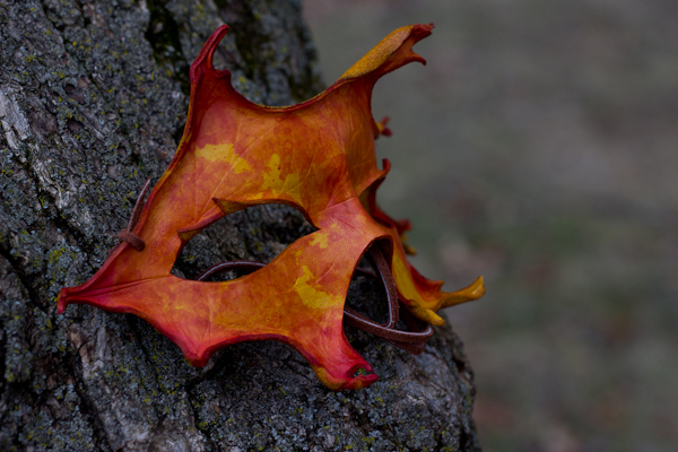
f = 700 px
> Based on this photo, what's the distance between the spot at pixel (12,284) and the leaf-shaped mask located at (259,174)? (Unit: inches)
4.1 in
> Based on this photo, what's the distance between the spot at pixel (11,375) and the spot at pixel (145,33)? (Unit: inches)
7.7 in
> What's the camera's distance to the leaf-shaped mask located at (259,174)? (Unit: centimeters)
28.5 cm
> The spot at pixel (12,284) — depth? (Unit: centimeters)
27.0 cm
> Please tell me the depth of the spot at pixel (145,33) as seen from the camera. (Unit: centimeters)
37.4 cm
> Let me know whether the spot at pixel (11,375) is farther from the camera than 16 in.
no
